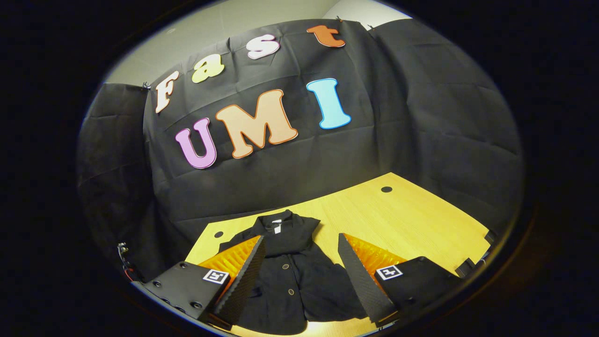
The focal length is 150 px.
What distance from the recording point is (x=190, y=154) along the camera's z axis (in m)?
0.712

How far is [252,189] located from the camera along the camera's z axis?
815mm

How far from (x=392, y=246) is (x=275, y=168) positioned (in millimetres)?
647

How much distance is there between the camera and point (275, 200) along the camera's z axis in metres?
0.838

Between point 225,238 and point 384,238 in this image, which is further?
point 225,238

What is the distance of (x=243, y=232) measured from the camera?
1.960ft

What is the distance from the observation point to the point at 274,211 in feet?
2.462

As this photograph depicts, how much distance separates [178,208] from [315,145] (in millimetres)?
994

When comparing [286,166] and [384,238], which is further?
[286,166]

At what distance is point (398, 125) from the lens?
0.690m

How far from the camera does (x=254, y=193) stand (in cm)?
82.2

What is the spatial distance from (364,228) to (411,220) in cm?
18.1

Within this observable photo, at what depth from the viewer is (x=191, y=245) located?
92.3 cm

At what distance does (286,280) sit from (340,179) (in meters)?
0.613

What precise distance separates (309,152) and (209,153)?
533 mm

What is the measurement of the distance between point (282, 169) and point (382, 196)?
0.505 metres

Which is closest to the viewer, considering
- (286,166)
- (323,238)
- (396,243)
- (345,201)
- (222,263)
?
(222,263)

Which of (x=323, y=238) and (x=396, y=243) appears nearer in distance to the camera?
(x=396, y=243)

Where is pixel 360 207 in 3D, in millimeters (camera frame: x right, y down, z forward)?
(268, 114, 595)

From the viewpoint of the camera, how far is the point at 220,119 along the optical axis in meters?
0.660

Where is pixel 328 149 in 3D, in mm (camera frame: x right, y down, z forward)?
(163, -192, 747)

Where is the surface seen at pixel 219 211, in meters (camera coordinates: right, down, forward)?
(-0.470, 0.195, 0.850)

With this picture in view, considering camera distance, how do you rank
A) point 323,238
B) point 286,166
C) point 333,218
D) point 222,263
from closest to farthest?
point 222,263 < point 323,238 < point 333,218 < point 286,166
